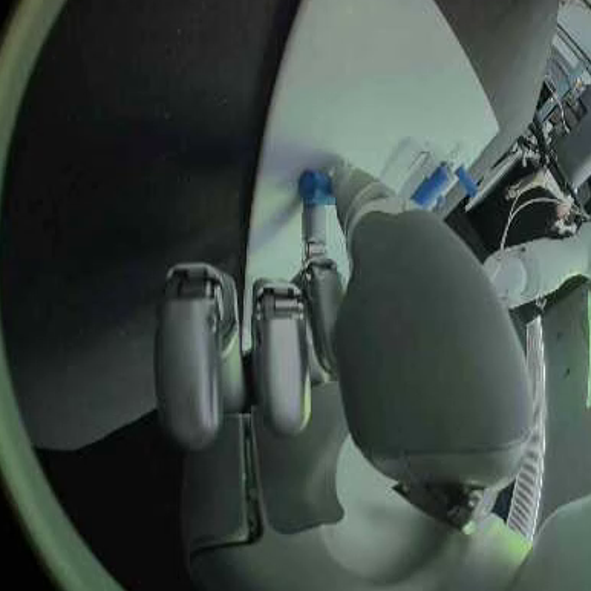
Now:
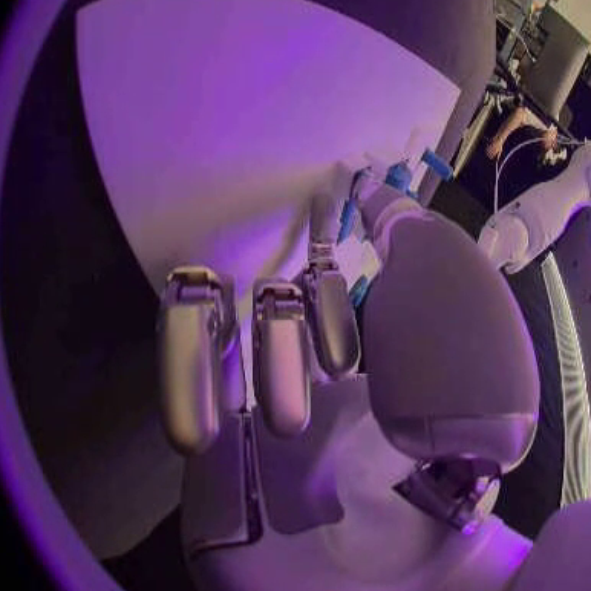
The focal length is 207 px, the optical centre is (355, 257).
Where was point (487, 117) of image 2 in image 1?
[511, 165]
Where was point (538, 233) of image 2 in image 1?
[535, 282]
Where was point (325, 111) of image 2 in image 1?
[419, 91]
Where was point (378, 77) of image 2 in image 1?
[455, 87]
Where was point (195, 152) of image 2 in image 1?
[348, 62]
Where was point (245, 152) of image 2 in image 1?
[371, 86]
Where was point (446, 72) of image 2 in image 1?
[494, 106]
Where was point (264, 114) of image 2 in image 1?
[392, 68]
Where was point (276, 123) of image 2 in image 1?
[394, 80]
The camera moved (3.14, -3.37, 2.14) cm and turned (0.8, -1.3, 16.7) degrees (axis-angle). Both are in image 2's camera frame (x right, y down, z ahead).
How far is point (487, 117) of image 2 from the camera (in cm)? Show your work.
Same point in image 1: (511, 165)
Lens distortion: too large to triangulate
Depth ≈ 134.9 cm
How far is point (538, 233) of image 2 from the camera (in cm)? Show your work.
Same point in image 1: (535, 282)
Lens distortion: too large to triangulate
Depth ≈ 31.6 cm
